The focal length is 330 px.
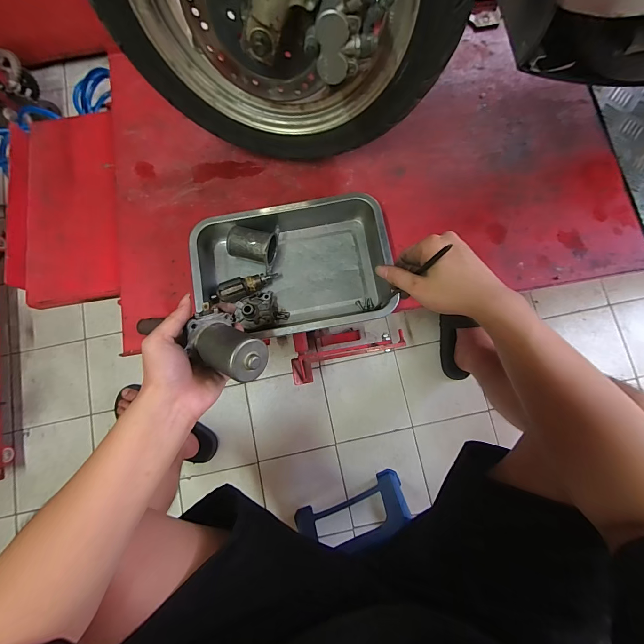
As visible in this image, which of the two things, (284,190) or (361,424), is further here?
(361,424)

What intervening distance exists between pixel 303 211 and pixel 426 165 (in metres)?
0.237

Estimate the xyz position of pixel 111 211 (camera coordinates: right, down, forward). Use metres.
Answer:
(-0.373, -0.195, 0.582)

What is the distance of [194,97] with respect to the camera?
0.490 metres

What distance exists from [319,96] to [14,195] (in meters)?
0.563

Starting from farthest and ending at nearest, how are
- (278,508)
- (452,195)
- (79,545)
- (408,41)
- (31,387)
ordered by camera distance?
(31,387)
(278,508)
(452,195)
(408,41)
(79,545)

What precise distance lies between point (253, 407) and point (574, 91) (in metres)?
0.942

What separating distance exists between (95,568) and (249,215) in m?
0.472

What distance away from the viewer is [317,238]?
566 mm

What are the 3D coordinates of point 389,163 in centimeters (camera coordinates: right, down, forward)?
(12.2, -28.3, 59.1)

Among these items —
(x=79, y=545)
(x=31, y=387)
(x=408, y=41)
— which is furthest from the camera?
(x=31, y=387)

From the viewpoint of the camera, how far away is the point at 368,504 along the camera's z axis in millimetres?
785

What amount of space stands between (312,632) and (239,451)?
0.520 m

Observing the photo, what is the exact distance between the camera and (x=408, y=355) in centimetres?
84.7

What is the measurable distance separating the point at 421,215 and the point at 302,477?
2.151ft

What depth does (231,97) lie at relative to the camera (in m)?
0.497

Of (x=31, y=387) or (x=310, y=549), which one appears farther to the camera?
(x=31, y=387)

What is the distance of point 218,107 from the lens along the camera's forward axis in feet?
1.645

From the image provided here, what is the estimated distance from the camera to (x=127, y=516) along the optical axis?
29.5 centimetres

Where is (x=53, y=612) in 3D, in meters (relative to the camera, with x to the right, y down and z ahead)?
(-0.217, 0.236, 0.258)

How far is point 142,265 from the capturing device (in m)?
0.560

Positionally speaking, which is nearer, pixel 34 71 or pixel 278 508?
pixel 278 508

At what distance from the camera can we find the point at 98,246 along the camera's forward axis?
1.889 ft
